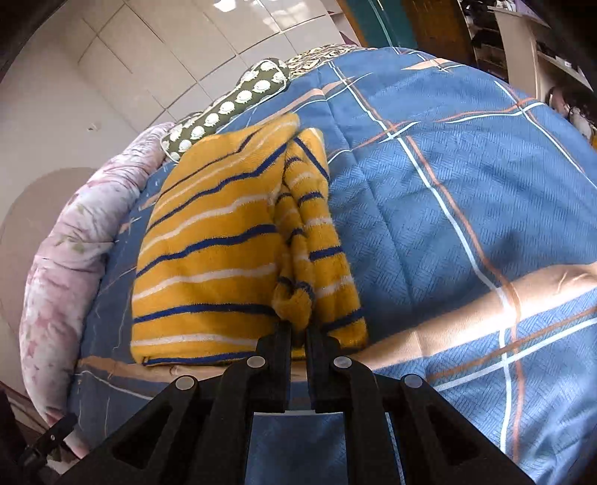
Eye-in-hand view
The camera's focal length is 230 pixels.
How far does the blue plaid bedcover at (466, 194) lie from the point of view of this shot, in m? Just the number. 0.124
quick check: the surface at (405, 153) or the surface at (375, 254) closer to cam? surface at (375, 254)
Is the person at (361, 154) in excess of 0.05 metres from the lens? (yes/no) Not in view
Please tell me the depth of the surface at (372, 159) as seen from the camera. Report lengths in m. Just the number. 0.181
